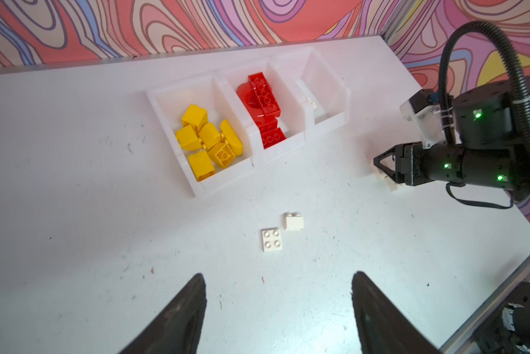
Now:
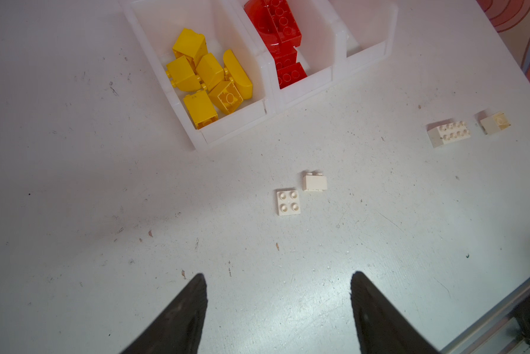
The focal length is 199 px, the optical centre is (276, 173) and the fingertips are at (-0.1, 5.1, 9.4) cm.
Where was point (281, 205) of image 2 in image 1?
[266, 242]
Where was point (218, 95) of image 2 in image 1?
[216, 154]
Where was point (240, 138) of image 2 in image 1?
[232, 187]
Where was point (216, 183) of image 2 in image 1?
[212, 225]
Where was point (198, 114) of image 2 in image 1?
[199, 169]
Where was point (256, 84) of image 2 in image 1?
[245, 145]
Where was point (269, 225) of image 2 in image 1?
[256, 261]
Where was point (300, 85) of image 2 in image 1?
[280, 146]
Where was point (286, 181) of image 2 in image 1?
[270, 221]
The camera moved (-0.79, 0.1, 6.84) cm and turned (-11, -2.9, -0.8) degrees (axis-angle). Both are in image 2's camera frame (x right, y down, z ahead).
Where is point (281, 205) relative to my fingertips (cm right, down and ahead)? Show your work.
Match in image 1: (266, 242)
Lens distortion: small
Without the rotation = (266, 242) rotated by (11, 2.9, 0.8) degrees = (276, 201)
Disparity in x = 276 - 281 = -5 px, too small to triangulate
Depth ≈ 28.1 cm
Right of the camera ≈ 0.8 cm
Down from the camera ≈ 4.2 cm
Offset = (right, down, depth) - fingertips = (0.8, 4.2, 28.1) - (-0.1, 5.1, 9.4) = (0.9, -0.9, 18.7) cm
Is that point where the fingertips would close? no
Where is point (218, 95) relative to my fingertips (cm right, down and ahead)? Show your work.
Match in image 1: (216, 154)
Lens distortion: small, but non-square pixels can throw off triangulation
Depth ≈ 27.4 cm
Right of the camera ≈ -7.9 cm
Down from the camera ≈ -10.0 cm
Offset = (right, down, depth) - fingertips = (-7.9, -10.0, 27.4) - (-0.1, 5.1, 9.4) = (-7.8, -15.1, 18.0) cm
Is that point where the fingertips would close? no
